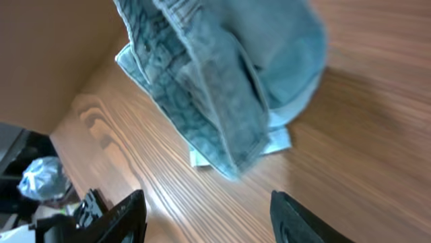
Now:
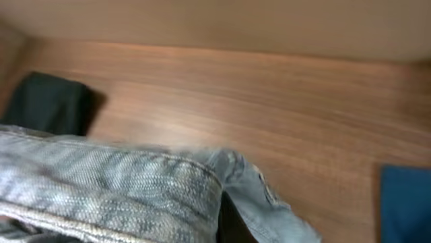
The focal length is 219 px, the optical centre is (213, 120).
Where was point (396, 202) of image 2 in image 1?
out of view
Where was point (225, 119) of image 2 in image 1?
[412, 36]
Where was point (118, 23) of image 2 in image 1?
out of view
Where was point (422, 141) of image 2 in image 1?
out of view
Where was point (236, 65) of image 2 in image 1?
out of view
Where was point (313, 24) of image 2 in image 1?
out of view
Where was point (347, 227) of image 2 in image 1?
out of view
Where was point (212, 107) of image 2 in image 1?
[394, 24]
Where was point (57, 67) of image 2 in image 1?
out of view
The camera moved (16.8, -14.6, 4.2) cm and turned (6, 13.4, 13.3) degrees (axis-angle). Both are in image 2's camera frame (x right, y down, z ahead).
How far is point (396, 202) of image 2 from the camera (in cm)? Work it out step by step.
In image 1: out of view, so can't triangulate
Depth ≈ 24.6 cm
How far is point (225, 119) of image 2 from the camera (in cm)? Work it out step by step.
In image 1: (412, 36)
Lens distortion: small
Without the rotation = (412, 36) rotated by (-6, -13.4, -13.3) degrees = (312, 41)
Parallax in x = 312 − 225 = 87 px
Pixels from centre = 312 − 213 = 99 px
Depth = (focal length × move right − pixels from centre × move ahead) / parallax = (219 × 16.8 − 99 × 4.2) / 87 = (3679.2 − 415.8) / 87 = 3263.4 / 87 = 37.5 cm
